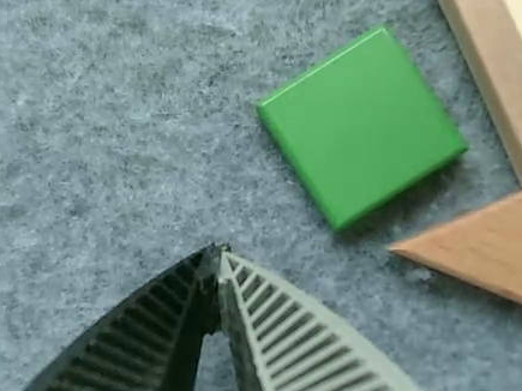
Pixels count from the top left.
If the gripper fingers can only open to 0.7 inches, is the green square too wide to fit between them?
(A) No
(B) Yes
Answer: (B)
In the wrist camera image, does the wooden triangle need to be moved right or left to be at the green square?
(A) left
(B) right
Answer: (A)
Is the green square down or up from the wooden triangle as it appears in the image?
(A) up
(B) down
Answer: (A)
